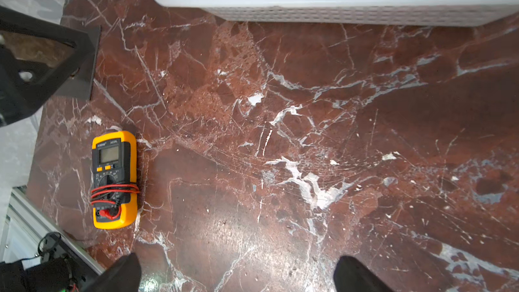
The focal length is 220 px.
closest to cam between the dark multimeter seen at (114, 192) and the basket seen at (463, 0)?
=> The basket.
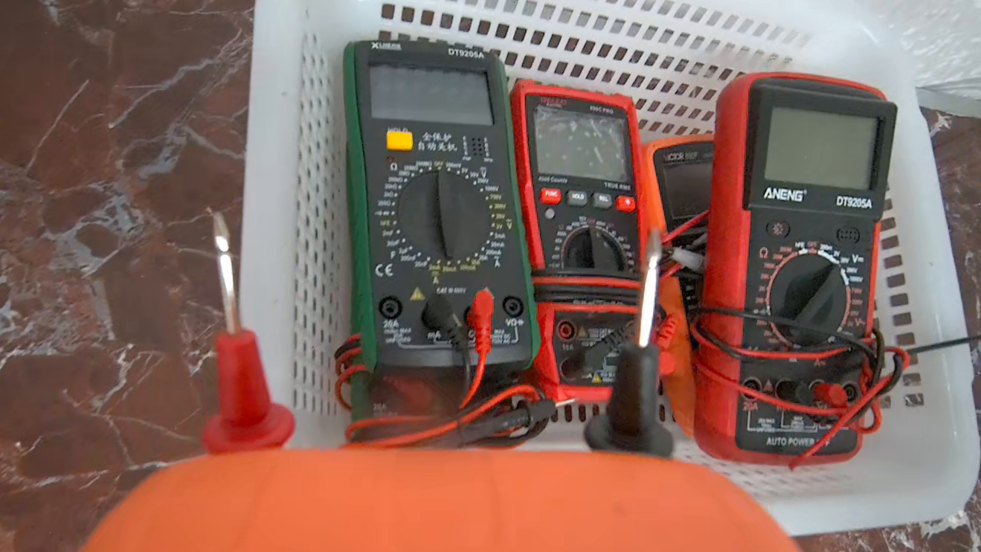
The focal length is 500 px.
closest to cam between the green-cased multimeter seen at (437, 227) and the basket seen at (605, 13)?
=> The green-cased multimeter.
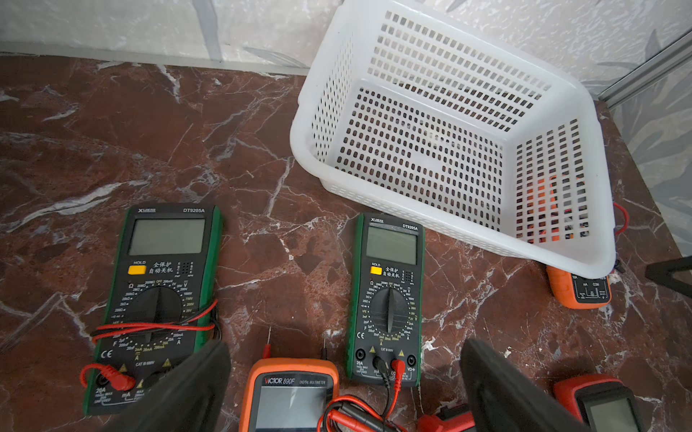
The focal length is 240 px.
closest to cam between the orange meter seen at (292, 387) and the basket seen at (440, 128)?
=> The orange meter.
